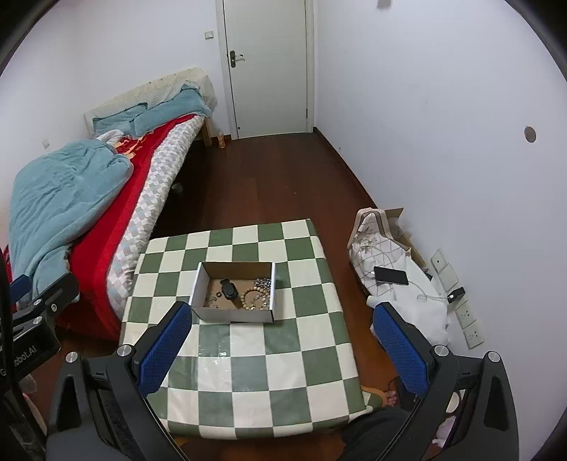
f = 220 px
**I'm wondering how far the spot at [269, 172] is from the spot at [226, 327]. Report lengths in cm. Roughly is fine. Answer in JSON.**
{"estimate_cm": 147}

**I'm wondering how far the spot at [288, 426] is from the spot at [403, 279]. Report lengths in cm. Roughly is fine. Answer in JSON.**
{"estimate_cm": 71}

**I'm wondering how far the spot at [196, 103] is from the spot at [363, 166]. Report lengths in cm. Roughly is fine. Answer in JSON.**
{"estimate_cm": 156}

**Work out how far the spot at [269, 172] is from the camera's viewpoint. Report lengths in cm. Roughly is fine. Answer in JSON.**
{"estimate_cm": 172}

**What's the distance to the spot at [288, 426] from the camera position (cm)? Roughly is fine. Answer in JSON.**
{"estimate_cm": 31}

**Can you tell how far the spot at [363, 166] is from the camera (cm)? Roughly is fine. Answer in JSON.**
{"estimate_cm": 136}

